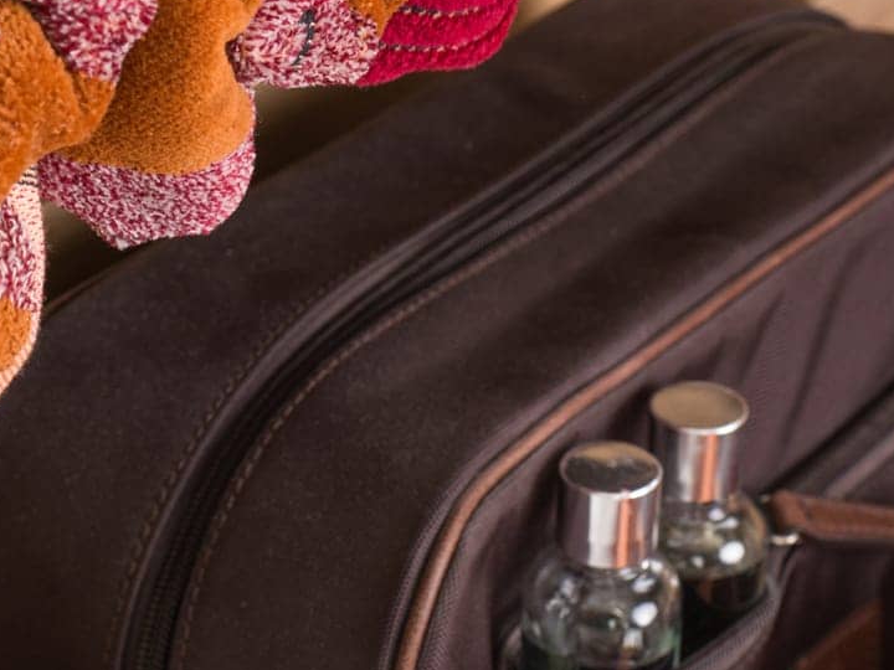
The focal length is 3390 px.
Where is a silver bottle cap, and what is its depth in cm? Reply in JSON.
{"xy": [609, 504], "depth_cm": 81.5}
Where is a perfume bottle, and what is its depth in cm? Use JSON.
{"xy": [708, 508], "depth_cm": 87.5}
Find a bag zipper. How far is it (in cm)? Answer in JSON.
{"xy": [402, 287], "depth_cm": 88.6}
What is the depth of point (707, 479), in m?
0.85
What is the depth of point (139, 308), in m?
0.88
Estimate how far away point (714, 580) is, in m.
0.88
